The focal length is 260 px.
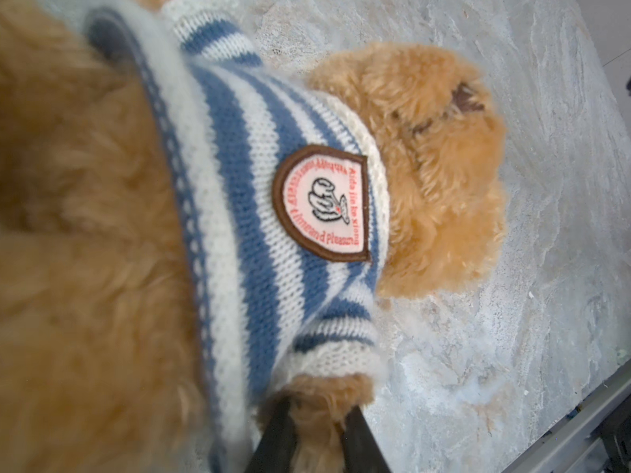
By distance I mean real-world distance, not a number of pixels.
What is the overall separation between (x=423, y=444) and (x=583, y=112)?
19.19 inches

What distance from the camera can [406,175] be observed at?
11.4 centimetres

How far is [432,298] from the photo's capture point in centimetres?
20.3

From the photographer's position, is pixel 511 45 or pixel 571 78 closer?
pixel 511 45

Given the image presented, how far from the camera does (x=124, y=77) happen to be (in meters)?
0.07

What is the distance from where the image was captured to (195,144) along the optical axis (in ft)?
0.20

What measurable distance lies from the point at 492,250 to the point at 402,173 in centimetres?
6.6

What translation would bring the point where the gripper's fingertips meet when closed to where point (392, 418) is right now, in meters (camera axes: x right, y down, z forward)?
(0.051, 0.056, 0.076)

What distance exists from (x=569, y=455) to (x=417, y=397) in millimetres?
170

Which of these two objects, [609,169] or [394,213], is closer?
[394,213]

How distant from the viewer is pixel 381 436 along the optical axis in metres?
0.16

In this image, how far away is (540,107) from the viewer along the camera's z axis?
345mm

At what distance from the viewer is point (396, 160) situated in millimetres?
114

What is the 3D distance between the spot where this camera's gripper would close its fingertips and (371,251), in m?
0.06

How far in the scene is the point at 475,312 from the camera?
21.7 centimetres

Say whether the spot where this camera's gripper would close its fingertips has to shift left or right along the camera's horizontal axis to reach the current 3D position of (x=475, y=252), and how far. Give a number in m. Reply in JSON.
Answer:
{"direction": "right", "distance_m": 0.079}

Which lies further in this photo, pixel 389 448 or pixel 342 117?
pixel 389 448

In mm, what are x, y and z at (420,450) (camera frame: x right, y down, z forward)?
(71, 134, 169)

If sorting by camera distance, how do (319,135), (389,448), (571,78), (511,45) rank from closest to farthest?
(319,135) → (389,448) → (511,45) → (571,78)

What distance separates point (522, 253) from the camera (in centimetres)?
26.0

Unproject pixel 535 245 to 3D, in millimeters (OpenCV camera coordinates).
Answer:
(227, 9, 271)

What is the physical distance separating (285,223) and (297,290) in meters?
0.02

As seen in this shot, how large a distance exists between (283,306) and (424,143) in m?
0.09

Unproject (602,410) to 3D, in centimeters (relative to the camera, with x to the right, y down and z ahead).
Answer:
(28.0, 15.8, 24.7)

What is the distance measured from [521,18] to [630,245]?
324mm

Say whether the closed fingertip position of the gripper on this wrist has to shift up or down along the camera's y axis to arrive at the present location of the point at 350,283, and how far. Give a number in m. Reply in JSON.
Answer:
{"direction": "up", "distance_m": 0.039}

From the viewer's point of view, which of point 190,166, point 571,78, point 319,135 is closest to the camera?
point 190,166
